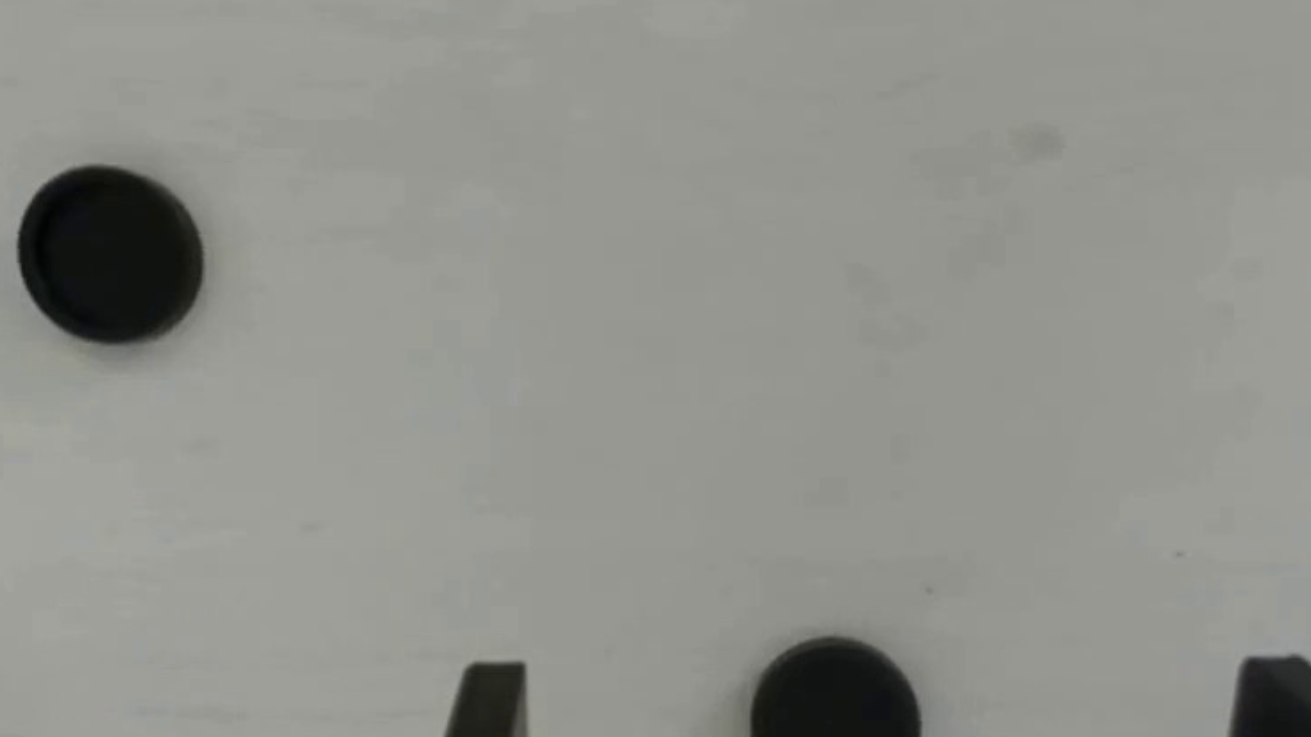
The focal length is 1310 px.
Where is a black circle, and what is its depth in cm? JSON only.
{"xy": [111, 251], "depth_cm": 23.9}
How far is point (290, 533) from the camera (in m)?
0.251
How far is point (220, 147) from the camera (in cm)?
23.9
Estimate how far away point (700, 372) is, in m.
0.243
